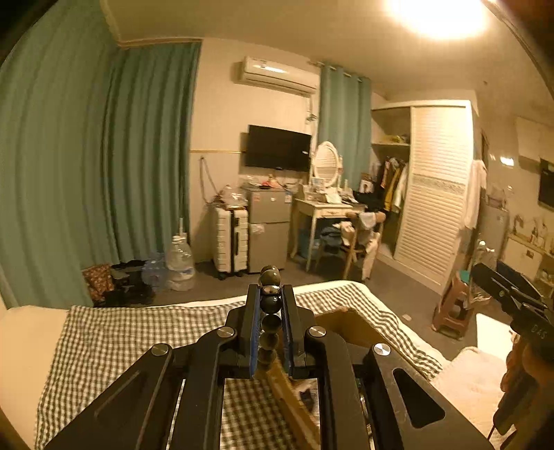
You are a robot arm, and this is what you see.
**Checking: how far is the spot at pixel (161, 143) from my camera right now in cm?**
173

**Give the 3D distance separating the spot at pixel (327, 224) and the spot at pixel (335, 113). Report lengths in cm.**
140

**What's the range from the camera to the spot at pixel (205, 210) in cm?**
209

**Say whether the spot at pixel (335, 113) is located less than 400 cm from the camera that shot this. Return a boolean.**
True

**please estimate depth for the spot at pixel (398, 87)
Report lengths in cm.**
206

